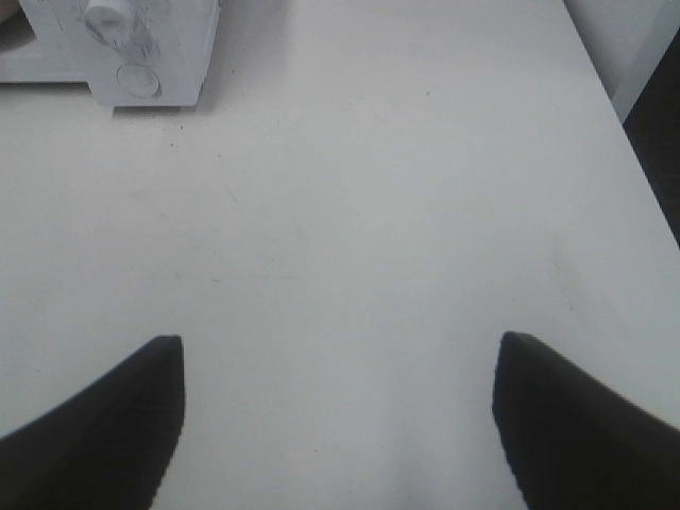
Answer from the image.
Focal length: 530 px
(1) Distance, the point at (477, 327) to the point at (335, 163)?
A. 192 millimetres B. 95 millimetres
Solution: A.
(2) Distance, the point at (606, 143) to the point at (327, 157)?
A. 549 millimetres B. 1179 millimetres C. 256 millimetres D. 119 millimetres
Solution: C.
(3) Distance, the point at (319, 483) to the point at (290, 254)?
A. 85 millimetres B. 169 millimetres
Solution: B.
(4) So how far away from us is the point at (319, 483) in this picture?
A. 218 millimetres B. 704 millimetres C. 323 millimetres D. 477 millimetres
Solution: C.
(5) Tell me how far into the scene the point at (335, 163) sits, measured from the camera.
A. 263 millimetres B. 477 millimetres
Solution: B.
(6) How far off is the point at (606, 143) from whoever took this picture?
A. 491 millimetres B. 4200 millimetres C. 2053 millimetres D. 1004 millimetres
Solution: A.
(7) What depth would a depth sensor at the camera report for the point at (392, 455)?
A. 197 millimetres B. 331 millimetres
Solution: B.
